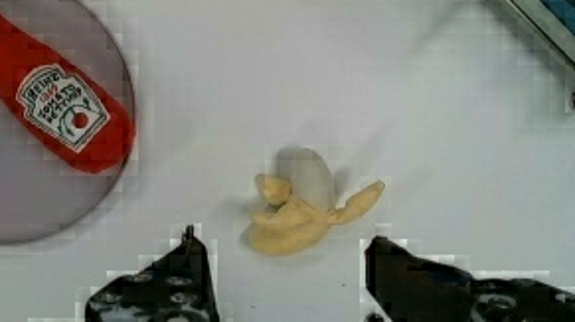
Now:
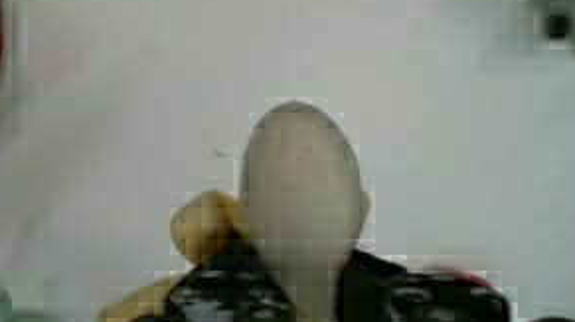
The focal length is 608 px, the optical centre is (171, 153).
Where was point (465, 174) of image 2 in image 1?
[263, 73]
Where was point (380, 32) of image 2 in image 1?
out of view
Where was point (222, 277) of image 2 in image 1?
on the gripper
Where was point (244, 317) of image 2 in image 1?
on the gripper
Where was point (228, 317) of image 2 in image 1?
on the gripper
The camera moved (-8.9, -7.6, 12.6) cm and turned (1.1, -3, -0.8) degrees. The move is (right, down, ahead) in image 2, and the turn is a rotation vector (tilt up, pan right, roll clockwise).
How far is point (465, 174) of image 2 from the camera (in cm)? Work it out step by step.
Same point in image 1: (263, 73)
Lens distortion: small
Corrected for the turn = (263, 73) rotated by (-1.1, 3, 0.8) degrees = (297, 86)
Disparity in x = 297 - 465 = -168 px
Pixels from centre = 297 - 171 = 126 px
Depth = (focal length * move right - pixels from centre * move ahead) / disparity = (608 * (-8.9) - 126 * 12.6) / (-168) = (-5411.2 - 1587.6) / (-168) = -6998.8 / (-168) = 41.7 cm
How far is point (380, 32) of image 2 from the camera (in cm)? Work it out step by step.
Same point in image 1: out of view, so can't triangulate
Depth by eye: about 42.1 cm
